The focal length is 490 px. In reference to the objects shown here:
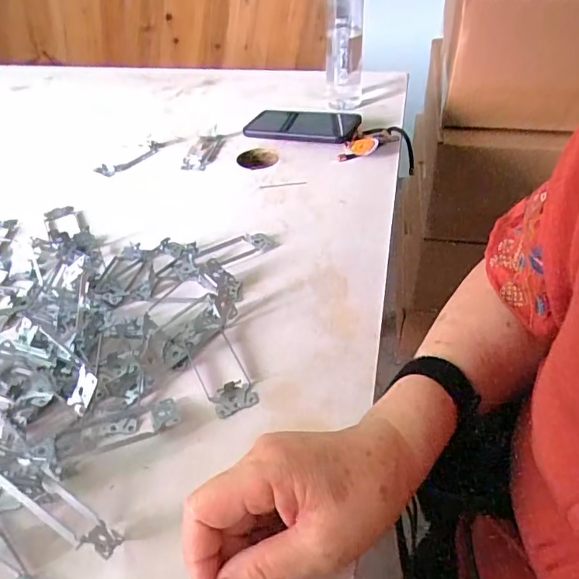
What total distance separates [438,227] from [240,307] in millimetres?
608

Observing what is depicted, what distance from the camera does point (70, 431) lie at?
363 millimetres

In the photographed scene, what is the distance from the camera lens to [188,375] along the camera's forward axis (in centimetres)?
40.6

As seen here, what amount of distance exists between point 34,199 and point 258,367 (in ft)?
2.511

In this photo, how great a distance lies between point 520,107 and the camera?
0.910 meters

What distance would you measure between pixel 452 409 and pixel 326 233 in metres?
0.280

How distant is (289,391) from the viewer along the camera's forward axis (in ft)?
1.291

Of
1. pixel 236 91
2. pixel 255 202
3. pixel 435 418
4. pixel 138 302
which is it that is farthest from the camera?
pixel 236 91

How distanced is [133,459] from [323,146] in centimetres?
46.5

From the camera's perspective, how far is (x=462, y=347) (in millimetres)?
338

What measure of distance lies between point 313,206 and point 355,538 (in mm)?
408

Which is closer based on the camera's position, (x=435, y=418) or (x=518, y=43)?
(x=435, y=418)

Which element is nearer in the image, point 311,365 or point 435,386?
point 435,386

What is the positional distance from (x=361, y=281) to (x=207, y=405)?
0.197 metres

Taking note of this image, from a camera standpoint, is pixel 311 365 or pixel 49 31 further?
pixel 49 31

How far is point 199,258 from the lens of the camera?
0.511 meters

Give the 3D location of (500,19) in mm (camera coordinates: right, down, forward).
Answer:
(335, -430, 776)

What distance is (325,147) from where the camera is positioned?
2.154 ft

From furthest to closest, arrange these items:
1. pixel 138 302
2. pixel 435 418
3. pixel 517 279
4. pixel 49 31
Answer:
1. pixel 49 31
2. pixel 138 302
3. pixel 517 279
4. pixel 435 418

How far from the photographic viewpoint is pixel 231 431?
1.199ft

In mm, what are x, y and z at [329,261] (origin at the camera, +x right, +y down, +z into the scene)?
(42, -29, 508)

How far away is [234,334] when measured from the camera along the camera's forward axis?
17.26 inches

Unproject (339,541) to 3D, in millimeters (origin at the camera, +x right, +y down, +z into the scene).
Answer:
(25, 128, 248)
